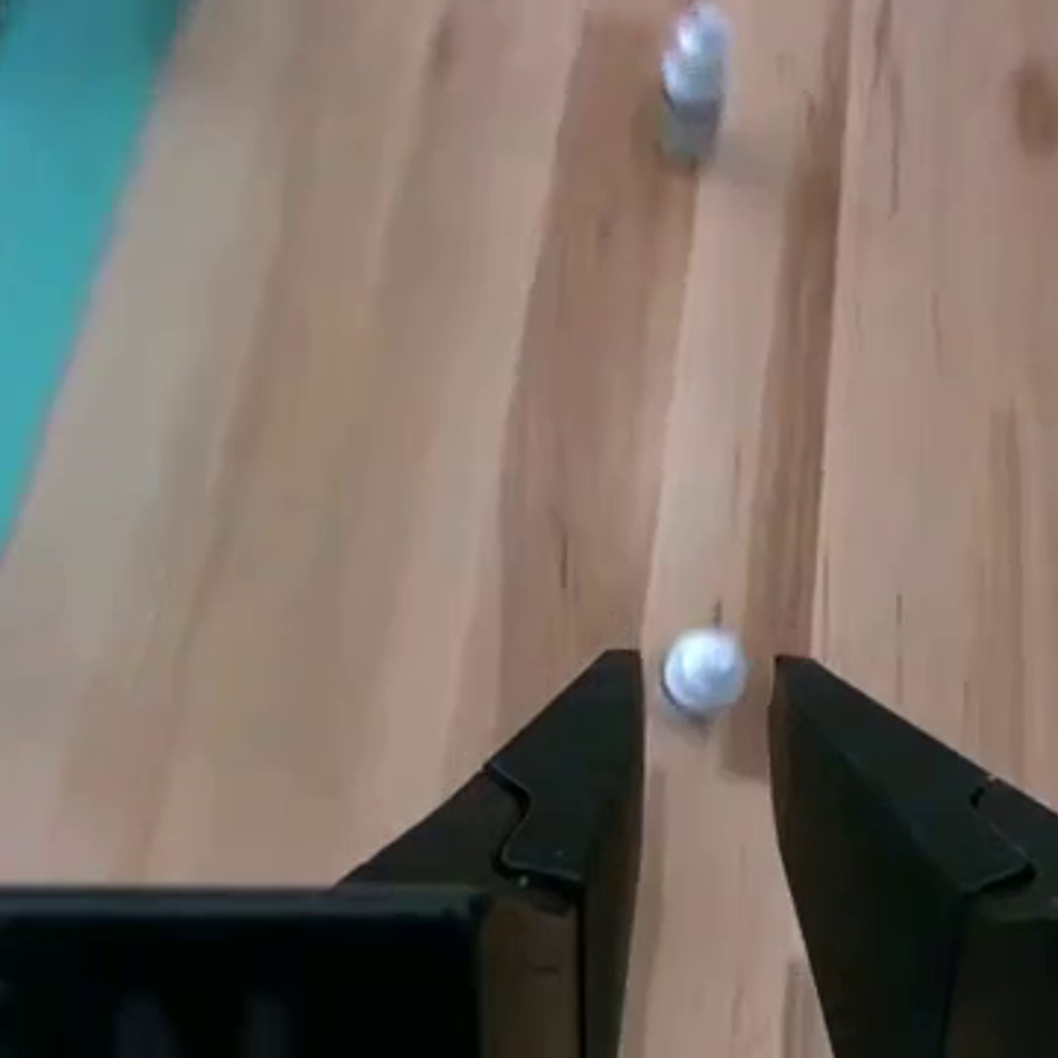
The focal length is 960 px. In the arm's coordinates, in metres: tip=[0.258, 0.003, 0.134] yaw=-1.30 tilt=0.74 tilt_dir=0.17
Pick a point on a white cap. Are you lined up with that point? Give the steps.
White cap: at (703, 671)
Where the gripper would land, going straight down: (634, 817)
Offset right in the picture ≈ 0.011 m
Offset up in the picture ≈ 0.026 m
Picture right, in the arm's axes = (cos(yaw), sin(yaw)) = (cos(-1.30), sin(-1.30)) = (0.267, -0.964)
Picture up, in the arm's axes = (-sin(yaw), cos(yaw)) = (0.964, 0.267)
Move = offset right · picture right + offset up · picture up = 0.011 · (0.267, -0.964) + 0.026 · (0.964, 0.267) = (0.028, -0.004) m
New position = tip + move = (0.258, 0.003) + (0.028, -0.004) = (0.286, -0.001) m
Length of the move = √(0.028² + (-0.004)²) = 0.028 m
Lined up (within 0.02 m)? 0.028 ≥ 0.02, so no
